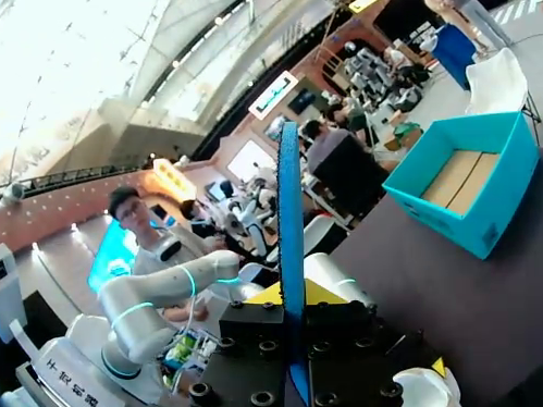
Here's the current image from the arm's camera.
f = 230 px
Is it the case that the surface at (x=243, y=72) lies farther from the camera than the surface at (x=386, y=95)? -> yes
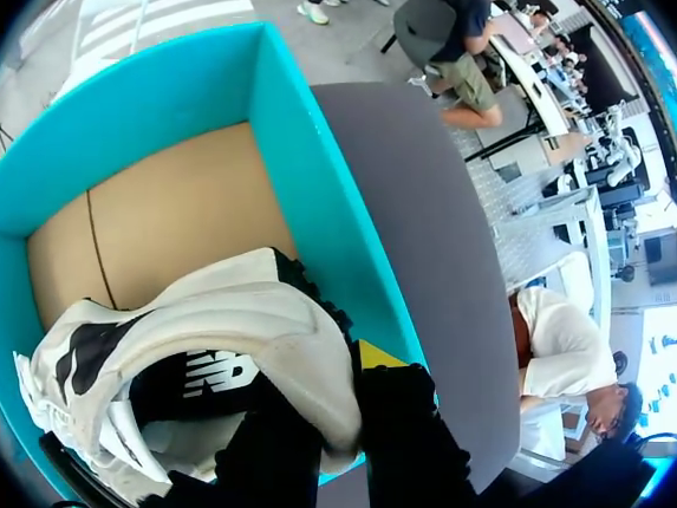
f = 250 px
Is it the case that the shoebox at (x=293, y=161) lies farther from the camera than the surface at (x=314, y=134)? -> yes
